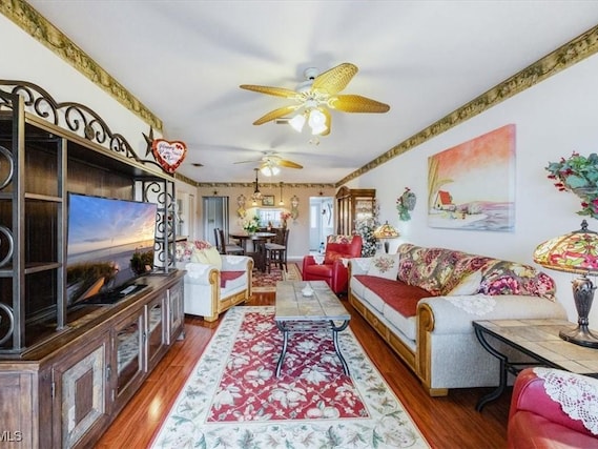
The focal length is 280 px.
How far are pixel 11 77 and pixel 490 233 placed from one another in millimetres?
3930

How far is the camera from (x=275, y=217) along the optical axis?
9145mm

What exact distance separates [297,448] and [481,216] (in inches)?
106

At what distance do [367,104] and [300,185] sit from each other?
681 cm

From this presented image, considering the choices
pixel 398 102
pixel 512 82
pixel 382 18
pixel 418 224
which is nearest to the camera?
pixel 382 18

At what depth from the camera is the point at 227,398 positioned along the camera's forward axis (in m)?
2.04

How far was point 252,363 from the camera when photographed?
2550 millimetres

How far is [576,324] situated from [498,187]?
1.27 meters

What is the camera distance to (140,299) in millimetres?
2065

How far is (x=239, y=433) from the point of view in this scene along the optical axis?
1705mm

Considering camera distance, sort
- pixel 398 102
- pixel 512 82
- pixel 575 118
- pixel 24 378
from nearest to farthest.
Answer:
pixel 24 378
pixel 575 118
pixel 512 82
pixel 398 102

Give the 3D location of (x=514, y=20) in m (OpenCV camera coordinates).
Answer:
(1.35, -1.28, 1.85)

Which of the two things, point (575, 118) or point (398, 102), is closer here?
point (575, 118)

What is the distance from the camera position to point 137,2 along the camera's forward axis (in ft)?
5.23

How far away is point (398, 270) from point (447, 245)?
71 centimetres

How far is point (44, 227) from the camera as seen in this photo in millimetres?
1683

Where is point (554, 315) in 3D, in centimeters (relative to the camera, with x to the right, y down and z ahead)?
(178, 64, 208)

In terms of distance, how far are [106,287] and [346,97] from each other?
2.31m

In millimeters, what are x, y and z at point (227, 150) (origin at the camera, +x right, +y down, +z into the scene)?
(-1300, -1325, 5048)

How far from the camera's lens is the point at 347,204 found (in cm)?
636

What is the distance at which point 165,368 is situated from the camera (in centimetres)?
244

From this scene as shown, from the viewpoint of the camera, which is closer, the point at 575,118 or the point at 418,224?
the point at 575,118

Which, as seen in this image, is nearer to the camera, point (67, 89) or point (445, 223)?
point (67, 89)
